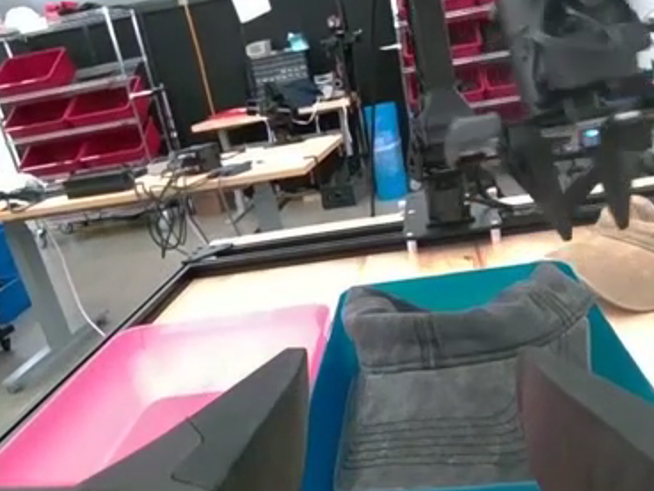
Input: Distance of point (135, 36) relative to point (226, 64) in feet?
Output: Approx. 2.2 ft
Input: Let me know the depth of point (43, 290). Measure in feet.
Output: Approx. 9.4 ft
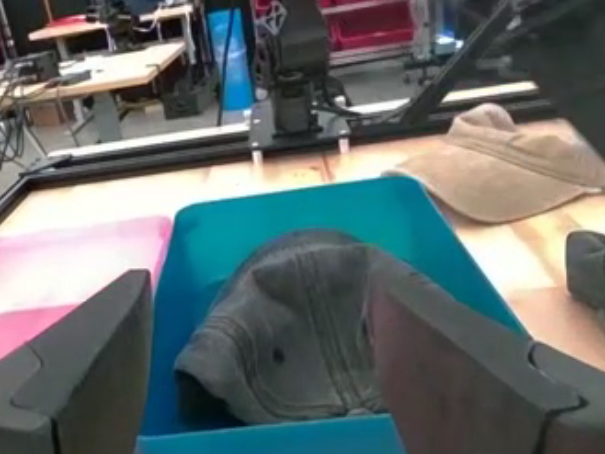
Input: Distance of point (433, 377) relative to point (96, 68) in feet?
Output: Approx. 7.6 ft
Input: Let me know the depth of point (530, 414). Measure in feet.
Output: Approx. 0.2 ft
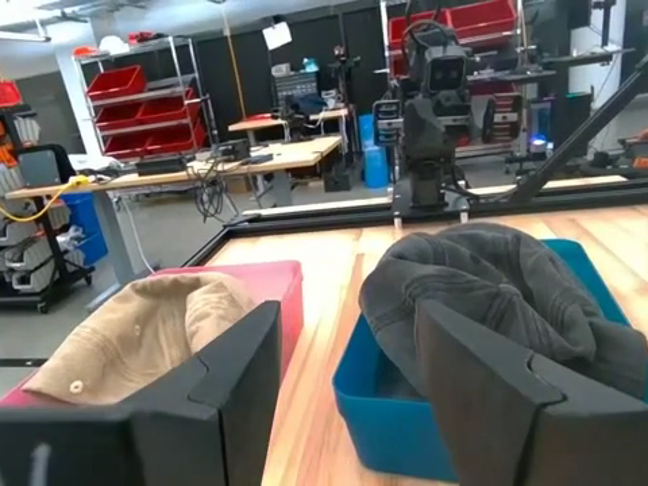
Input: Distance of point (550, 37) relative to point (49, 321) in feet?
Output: Approx. 13.6 ft
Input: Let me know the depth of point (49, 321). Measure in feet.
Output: Approx. 8.7 ft
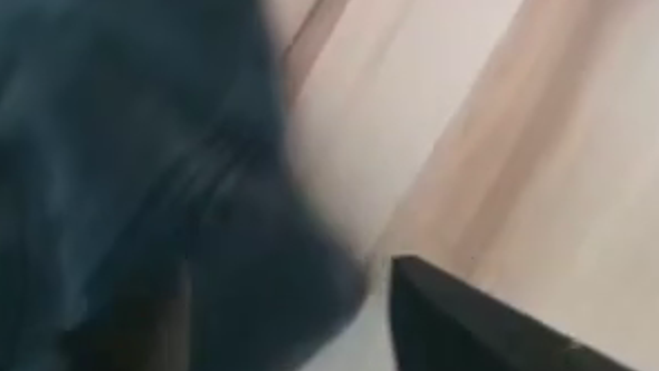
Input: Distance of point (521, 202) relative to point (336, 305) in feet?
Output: Approx. 0.2 ft
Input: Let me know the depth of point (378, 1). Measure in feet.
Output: Approx. 0.7 ft
